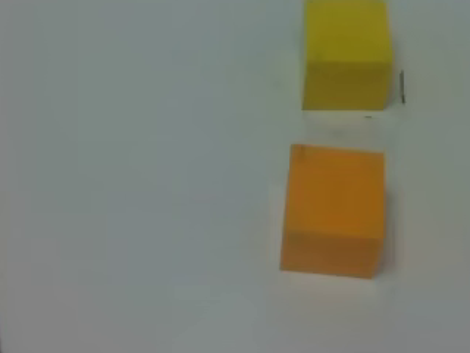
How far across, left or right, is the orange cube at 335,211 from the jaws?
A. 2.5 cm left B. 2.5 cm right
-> B
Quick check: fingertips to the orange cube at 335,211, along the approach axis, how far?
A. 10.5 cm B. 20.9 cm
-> B
